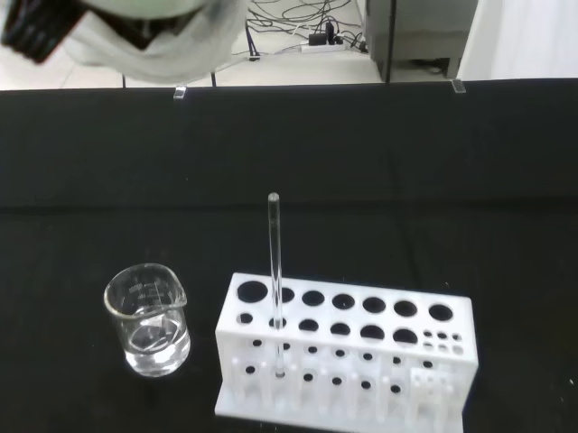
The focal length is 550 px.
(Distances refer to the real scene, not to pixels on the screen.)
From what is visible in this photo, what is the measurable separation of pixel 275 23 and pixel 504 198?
275.6 centimetres

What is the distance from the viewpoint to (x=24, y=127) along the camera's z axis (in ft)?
2.985

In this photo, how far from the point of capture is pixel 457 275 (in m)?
0.655

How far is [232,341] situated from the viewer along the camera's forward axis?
1.638 feet

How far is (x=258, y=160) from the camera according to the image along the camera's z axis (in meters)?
0.833

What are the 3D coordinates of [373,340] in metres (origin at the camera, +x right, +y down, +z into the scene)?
(0.071, 0.108, 0.483)

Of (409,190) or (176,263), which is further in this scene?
(409,190)

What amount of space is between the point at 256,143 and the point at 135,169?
0.188m

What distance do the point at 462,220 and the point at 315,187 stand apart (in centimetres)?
20.4

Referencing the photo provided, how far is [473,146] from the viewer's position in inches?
33.53

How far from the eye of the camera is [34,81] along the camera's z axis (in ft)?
8.533

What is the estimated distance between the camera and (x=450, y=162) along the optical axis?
0.823m

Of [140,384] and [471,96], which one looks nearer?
[140,384]

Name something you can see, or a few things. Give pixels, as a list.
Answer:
- thin clear glass rod [275, 280]
- small clear glass beaker [146, 318]

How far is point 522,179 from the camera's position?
791 millimetres

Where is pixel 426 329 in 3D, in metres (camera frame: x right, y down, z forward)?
(0.119, 0.100, 0.489)

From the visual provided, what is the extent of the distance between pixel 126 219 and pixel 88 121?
27.2 centimetres

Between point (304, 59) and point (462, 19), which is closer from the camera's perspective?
point (462, 19)
